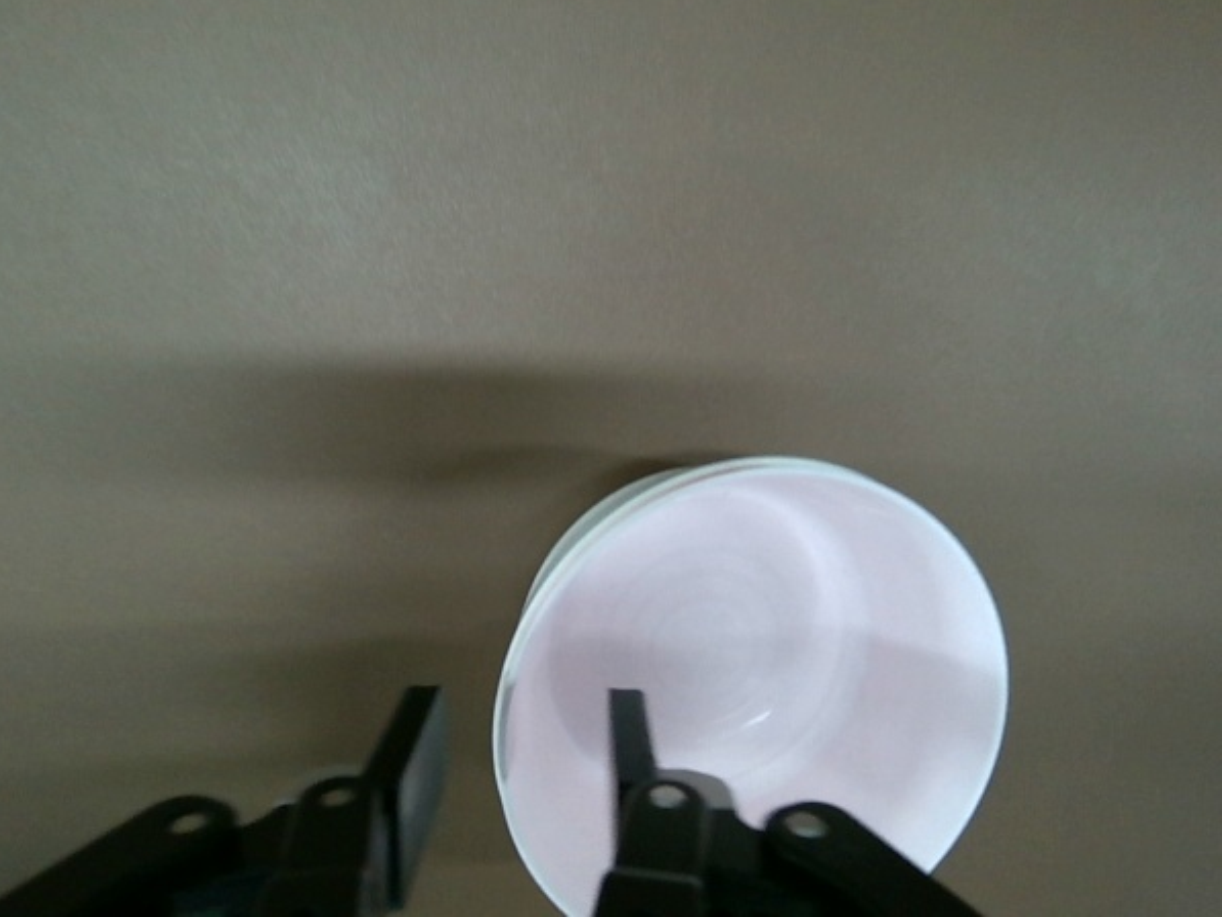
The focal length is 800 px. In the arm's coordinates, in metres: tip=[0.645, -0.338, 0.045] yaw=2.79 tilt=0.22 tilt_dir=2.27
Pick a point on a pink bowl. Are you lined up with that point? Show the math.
Pink bowl: at (793, 641)
Going straight down, the gripper lands at: (514, 697)
Offset right in the image ≈ 0.082 m
Offset up in the image ≈ -0.008 m (as if seen from straight overhead; perspective puts the point's pixel above the landing spot)
Image right, in the arm's axes = (cos(yaw), sin(yaw)) = (cos(2.79), sin(2.79)) = (-0.939, 0.344)
Image up, in the arm's axes = (-sin(yaw), cos(yaw)) = (-0.344, -0.939)
Move = offset right × image right + offset up × image up = 0.082 × (-0.939, 0.344) + (-0.008) × (-0.344, -0.939) = (-0.074, 0.036) m
Target = tip + move = (0.645, -0.338) + (-0.074, 0.036) = (0.571, -0.302) m
Distance to move = √((-0.074)² + 0.036²) = 0.082 m
Lined up (within 0.02 m)? 0.082 ≥ 0.02, so no
